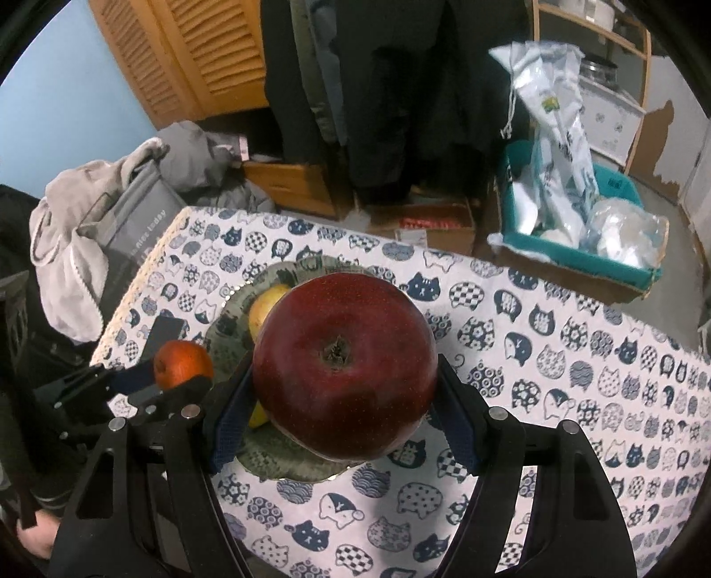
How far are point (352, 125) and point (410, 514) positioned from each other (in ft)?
1.727

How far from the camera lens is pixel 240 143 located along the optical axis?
2.613 feet

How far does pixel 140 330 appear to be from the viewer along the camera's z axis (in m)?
0.380

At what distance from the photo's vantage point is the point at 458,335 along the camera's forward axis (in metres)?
0.259

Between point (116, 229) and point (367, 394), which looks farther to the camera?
point (116, 229)

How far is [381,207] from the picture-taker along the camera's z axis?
0.761 m

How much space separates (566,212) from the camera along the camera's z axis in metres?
0.335

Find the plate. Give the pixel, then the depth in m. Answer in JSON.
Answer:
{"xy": [231, 320], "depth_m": 0.334}

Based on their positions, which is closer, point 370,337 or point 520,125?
point 370,337

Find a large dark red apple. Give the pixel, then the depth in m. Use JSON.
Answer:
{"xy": [345, 371], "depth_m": 0.080}

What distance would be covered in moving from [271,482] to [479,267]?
0.338m

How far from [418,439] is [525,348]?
14.9 cm

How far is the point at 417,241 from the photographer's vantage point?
24.68 inches

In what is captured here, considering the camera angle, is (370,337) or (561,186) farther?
(561,186)

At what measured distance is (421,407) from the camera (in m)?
0.087

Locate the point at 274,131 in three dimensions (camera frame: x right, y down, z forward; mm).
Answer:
(-249, -564, 859)

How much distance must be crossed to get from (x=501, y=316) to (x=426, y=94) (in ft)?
1.281

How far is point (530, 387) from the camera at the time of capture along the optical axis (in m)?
0.223

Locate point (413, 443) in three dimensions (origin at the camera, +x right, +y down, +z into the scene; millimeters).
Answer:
(66, 146, 222)
